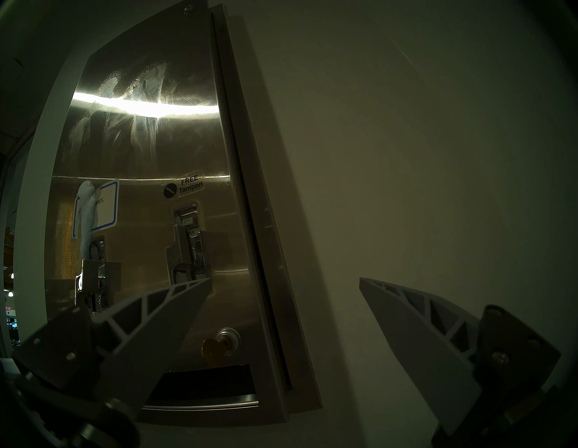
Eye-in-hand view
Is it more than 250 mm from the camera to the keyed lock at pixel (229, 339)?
nope
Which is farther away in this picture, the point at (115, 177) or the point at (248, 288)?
the point at (115, 177)
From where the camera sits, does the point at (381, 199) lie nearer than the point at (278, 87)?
yep
